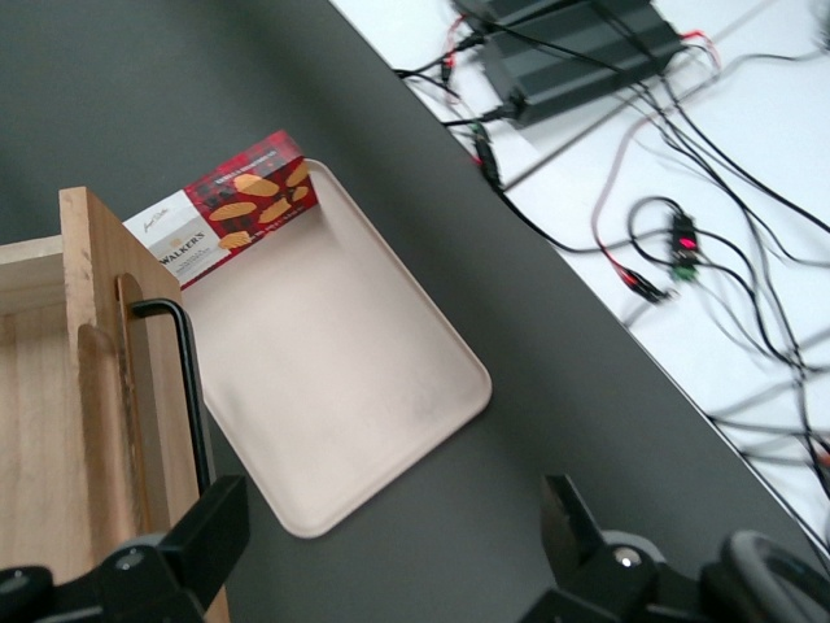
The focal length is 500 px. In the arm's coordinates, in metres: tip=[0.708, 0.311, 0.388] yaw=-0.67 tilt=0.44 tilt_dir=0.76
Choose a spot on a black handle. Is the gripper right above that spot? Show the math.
Black handle: at (148, 308)
Spot straight below the gripper: (393, 473)
Offset right in the image ≈ -0.138 m
Offset up in the image ≈ 0.094 m
Image right, in the arm's axes = (cos(yaw), sin(yaw)) = (cos(-0.67), sin(-0.67)) = (0.784, -0.621)
Image up, in the arm's axes = (-sin(yaw), cos(yaw)) = (0.621, 0.784)
Move = offset right × image right + offset up × image up = -0.138 × (0.784, -0.621) + 0.094 × (0.621, 0.784) = (-0.050, 0.159) m
New position = tip + move = (0.708, 0.311) + (-0.050, 0.159) = (0.658, 0.470) m
Length of the move = √((-0.050)² + 0.159²) = 0.167 m
Lined up (within 0.02 m)? 0.167 ≥ 0.02, so no
